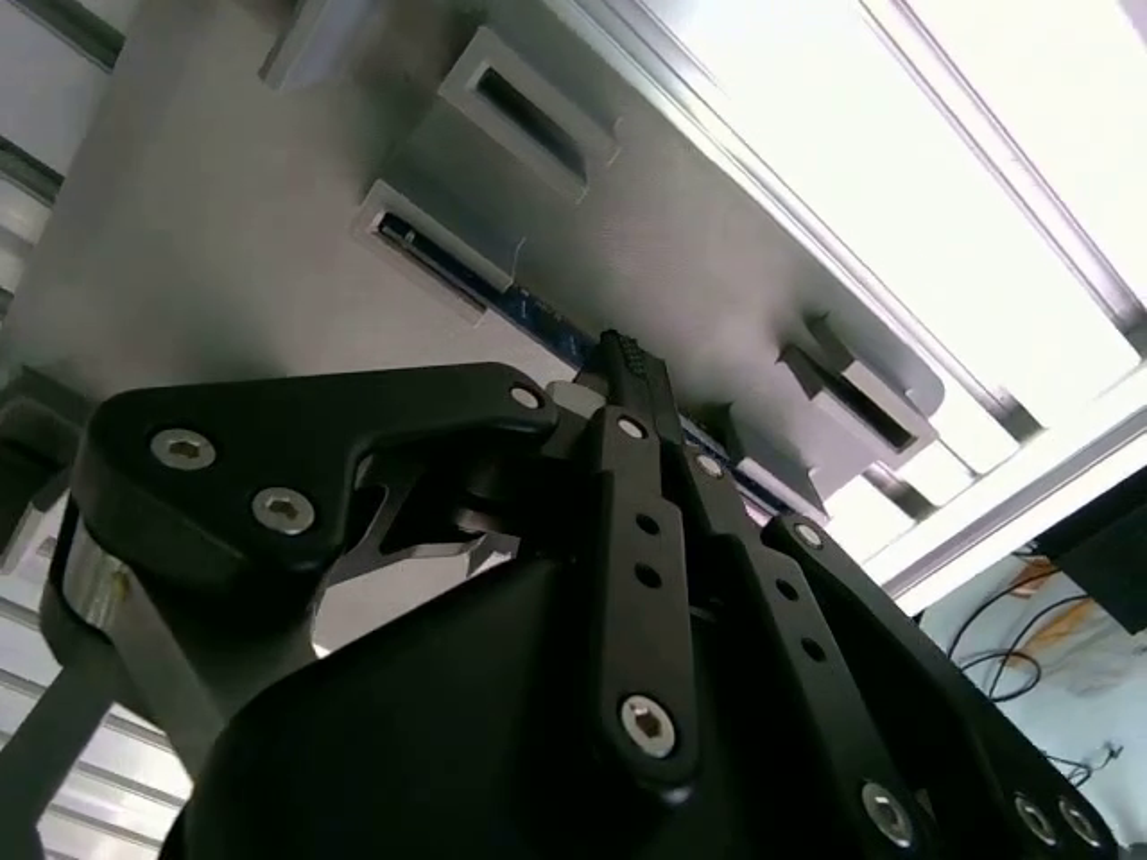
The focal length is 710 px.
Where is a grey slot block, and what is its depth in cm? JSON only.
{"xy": [491, 85], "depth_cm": 14.2}
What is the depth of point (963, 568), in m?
0.25
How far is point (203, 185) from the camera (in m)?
0.17
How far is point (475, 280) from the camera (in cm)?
16.0
